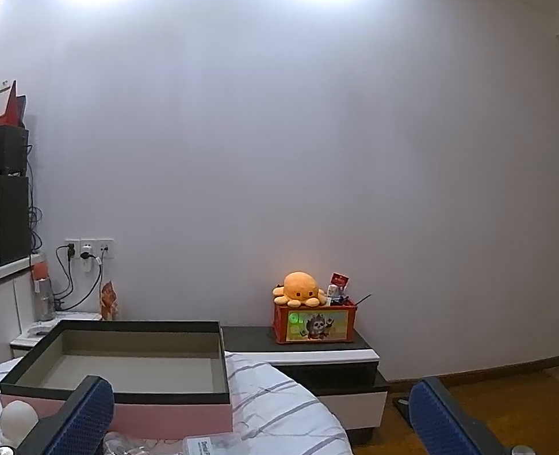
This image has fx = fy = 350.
Question: Give me the range from the camera to the spot at pixel <35, 332>. I need it in cm. Just the number.
Answer: 113

Question: Give me the range from the camera to the spot at pixel <344, 206>. I need it in cm. Just the number.
Answer: 159

Question: Give me the range from the camera to the spot at pixel <435, 211>. I need it in cm. Just the number.
Answer: 166

Question: Give me the range from the camera to the spot at pixel <213, 159>. I need it in cm. Just the number.
Answer: 149

Question: Give me the range from the camera to the spot at pixel <188, 287>. I need it in cm. Just the number.
Answer: 151

